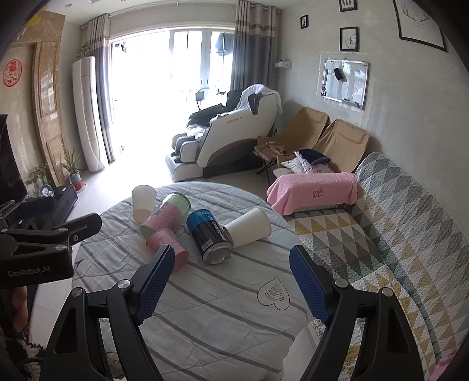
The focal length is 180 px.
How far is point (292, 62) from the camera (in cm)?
179.4
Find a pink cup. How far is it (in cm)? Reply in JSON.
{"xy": [163, 237], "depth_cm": 32.6}
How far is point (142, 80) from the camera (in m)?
2.186
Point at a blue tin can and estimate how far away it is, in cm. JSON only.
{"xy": [214, 245], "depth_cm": 31.9}
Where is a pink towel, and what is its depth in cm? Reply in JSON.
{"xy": [290, 192], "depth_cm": 90.7}
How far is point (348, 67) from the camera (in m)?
0.996
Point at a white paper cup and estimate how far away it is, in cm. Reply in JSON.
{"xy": [251, 226], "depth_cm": 37.4}
